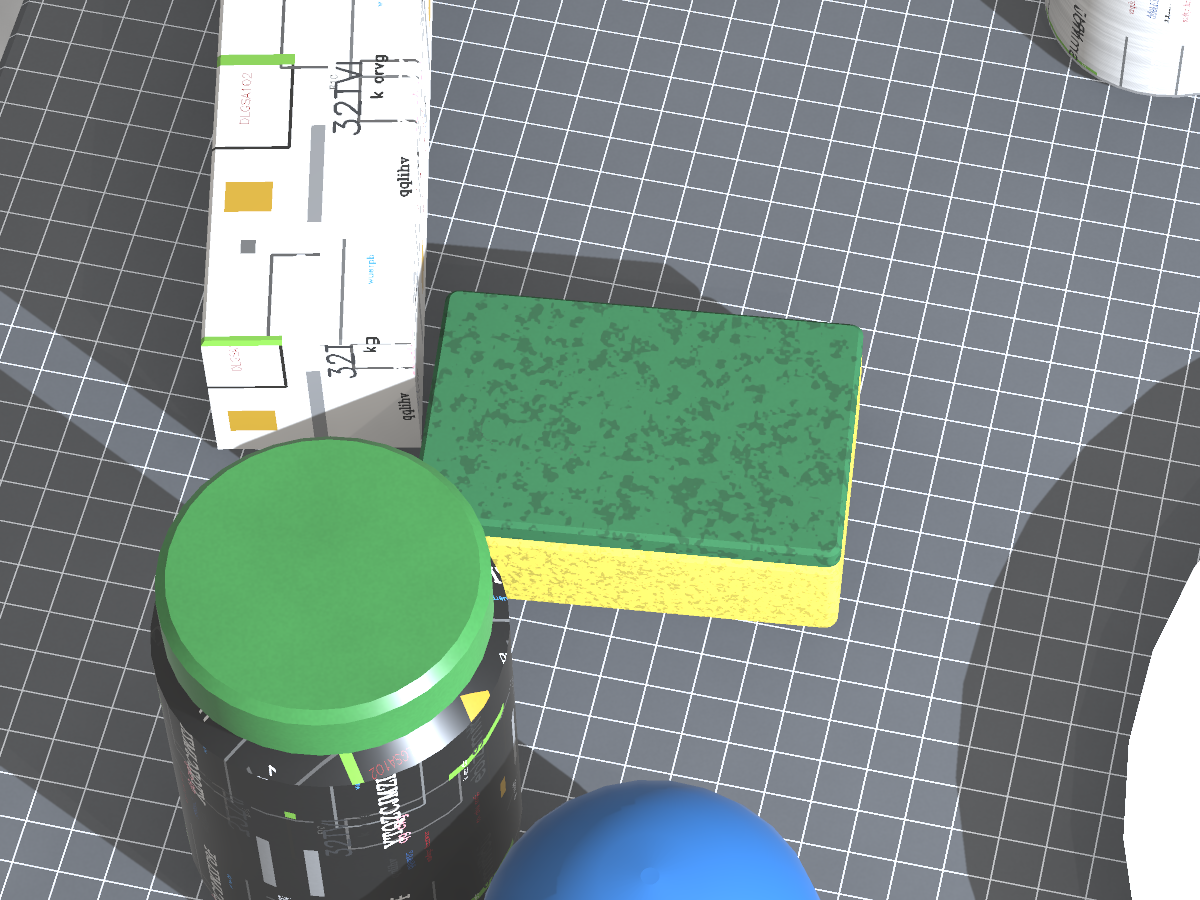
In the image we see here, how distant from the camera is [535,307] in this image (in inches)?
36.41

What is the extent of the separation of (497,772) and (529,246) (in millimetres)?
161

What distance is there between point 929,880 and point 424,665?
135 mm

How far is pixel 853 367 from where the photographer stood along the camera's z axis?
0.92 m

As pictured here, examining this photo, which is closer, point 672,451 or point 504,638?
point 504,638

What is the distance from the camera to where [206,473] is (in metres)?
0.94

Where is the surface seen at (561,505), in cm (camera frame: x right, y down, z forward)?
(-0.8, 1.1, 89.9)

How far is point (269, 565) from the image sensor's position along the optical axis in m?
0.81

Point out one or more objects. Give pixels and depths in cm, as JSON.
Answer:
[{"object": "jar", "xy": [337, 679], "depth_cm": 80.2}]

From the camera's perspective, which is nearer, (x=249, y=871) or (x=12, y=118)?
(x=249, y=871)

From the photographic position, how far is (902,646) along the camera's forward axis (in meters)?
0.92

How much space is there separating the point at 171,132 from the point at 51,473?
0.09 m

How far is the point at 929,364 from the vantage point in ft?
3.12

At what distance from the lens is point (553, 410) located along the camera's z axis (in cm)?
91.1

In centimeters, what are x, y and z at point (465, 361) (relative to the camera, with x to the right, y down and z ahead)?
(-2.7, -1.8, 91.8)

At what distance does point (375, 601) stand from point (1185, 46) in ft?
0.84

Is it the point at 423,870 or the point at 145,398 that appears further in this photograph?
the point at 145,398

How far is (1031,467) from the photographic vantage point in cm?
93.8
